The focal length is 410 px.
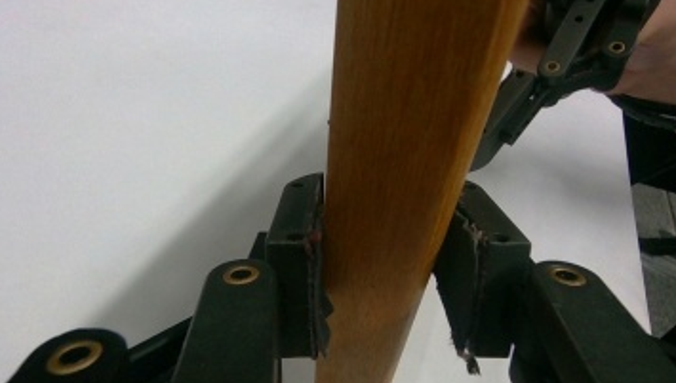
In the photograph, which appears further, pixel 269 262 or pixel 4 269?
pixel 4 269

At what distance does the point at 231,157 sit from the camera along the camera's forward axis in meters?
0.256

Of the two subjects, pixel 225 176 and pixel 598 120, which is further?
pixel 598 120

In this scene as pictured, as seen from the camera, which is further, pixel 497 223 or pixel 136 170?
pixel 136 170

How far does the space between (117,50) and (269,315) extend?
0.308 metres

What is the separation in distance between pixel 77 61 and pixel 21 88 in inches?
1.63

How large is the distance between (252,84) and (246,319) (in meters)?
0.274

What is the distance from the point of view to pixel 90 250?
0.633 feet

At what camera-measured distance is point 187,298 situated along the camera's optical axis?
188mm

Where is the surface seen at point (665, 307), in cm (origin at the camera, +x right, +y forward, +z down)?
(93.8, 116.2, 33.3)

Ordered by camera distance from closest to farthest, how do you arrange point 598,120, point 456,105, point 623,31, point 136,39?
point 456,105 → point 623,31 → point 136,39 → point 598,120

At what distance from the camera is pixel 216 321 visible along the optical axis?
6.1cm

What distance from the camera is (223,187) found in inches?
9.37

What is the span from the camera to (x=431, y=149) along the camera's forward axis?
0.065 metres

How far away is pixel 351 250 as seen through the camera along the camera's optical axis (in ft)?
0.269

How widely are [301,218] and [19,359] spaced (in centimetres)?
14.7

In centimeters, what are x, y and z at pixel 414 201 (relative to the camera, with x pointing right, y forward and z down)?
(1.3, 7.1, 0.2)

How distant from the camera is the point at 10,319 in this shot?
0.542 ft

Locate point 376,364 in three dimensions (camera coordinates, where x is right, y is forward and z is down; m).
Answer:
(0.010, 0.104, 0.044)

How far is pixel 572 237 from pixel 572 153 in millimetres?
107

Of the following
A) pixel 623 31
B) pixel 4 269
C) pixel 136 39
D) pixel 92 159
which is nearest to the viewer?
pixel 623 31

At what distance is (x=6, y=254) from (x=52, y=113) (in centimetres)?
10.0

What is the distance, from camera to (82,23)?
0.316 metres
